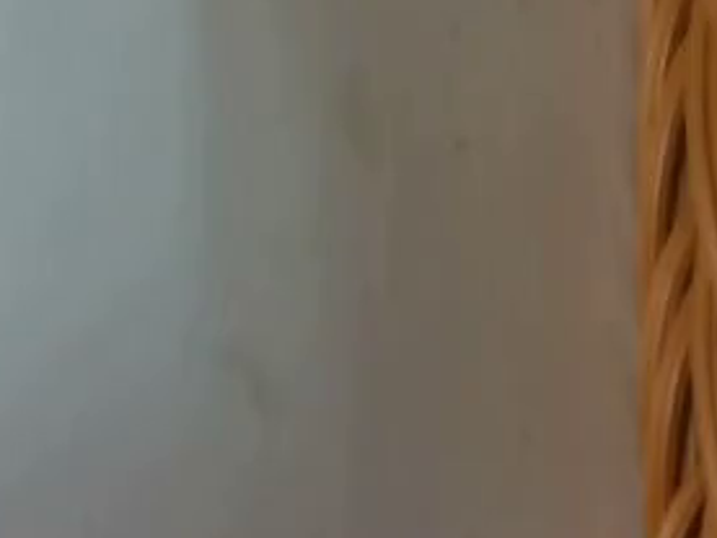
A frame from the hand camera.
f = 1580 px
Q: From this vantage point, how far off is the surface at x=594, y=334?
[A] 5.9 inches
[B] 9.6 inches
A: A
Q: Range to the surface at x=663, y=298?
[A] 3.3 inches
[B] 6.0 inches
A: B
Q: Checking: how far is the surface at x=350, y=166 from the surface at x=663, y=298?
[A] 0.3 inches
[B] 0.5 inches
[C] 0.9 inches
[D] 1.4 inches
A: D
